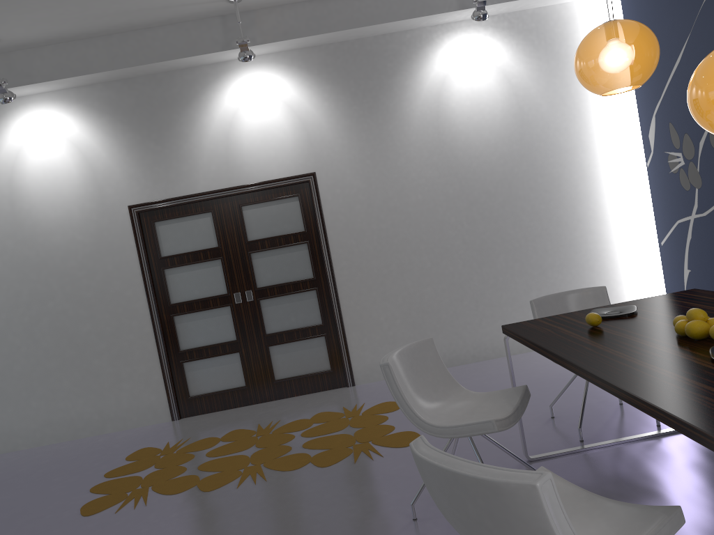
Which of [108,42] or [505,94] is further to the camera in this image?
[505,94]

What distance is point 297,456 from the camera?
424 cm

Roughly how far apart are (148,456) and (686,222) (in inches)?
188

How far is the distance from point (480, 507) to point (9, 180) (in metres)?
5.57

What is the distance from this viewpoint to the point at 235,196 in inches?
227

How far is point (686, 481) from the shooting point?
9.60ft

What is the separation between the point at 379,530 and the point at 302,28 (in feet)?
13.7

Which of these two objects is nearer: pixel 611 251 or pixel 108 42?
pixel 108 42

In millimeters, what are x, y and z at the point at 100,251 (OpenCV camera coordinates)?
(-2381, -145, 5730)

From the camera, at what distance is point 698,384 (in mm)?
1933

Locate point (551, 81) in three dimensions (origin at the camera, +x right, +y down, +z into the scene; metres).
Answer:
(1.83, -1.76, 5.83)

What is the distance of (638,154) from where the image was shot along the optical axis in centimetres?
591

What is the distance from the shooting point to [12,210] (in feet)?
18.6

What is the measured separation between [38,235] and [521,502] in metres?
5.45

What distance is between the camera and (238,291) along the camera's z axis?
5827mm

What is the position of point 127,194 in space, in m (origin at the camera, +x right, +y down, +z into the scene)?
(-2.12, -0.68, 5.71)

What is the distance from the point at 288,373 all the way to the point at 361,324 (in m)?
0.84

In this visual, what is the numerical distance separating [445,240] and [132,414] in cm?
338

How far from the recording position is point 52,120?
5651 millimetres

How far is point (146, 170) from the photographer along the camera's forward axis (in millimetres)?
5710

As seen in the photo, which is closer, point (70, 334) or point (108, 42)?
point (108, 42)
